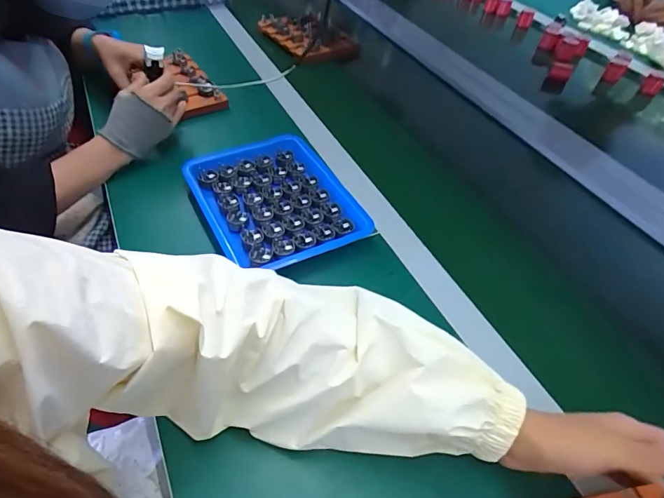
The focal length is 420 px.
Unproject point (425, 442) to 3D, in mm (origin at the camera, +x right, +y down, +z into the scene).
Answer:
(73, 154, 345)

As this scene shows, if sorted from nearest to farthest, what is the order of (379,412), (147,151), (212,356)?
1. (212,356)
2. (379,412)
3. (147,151)

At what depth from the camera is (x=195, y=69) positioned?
0.70 metres

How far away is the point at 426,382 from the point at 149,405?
208 mm

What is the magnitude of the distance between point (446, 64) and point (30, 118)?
3.419 feet

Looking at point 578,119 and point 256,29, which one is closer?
point 256,29

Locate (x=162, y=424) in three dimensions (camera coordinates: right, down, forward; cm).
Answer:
(-14.5, 14.9, 34.7)

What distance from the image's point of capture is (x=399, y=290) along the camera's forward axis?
0.48 meters

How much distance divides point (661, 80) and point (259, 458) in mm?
967

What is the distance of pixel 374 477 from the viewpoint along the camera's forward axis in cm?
34.1

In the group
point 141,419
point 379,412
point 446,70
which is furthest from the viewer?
point 446,70

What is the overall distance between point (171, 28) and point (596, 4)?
994 mm

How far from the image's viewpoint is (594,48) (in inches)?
41.28

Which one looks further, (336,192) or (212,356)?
(336,192)

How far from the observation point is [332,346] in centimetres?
32.4

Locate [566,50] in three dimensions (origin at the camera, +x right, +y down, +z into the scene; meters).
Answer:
(0.487, -0.415, 0.941)

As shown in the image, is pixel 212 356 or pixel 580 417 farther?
pixel 580 417

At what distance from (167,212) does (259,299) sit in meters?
0.37

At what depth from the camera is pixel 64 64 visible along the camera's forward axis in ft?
2.04

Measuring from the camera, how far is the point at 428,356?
0.32 m

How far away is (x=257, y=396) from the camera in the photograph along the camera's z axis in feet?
1.08

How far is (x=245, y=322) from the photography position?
299 millimetres

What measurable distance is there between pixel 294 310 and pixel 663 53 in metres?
0.98
